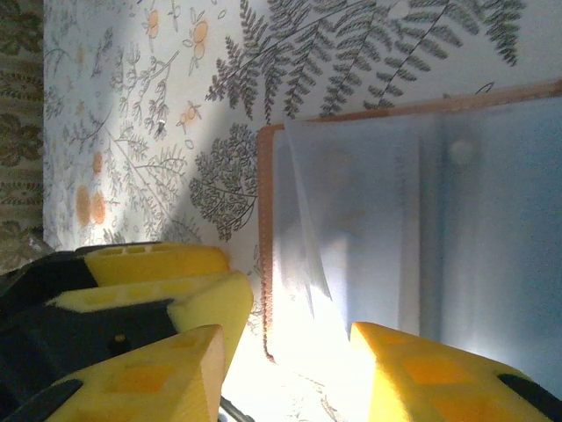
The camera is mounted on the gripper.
Prompt: Give the depth of the spot at 290,360 relative to the camera. No need to be exact. Answer in a sentence.
Response: That's 0.15 meters.

Prompt: distance camera the spot at 35,73
No need to be exact. Tell me briefly.
Response: Roughly 0.45 meters from the viewpoint.

Prompt: How far off is the spot at 538,35 from whoever took this picture? No need to be exact. Tell me briefly.
Response: Looks like 0.09 meters.

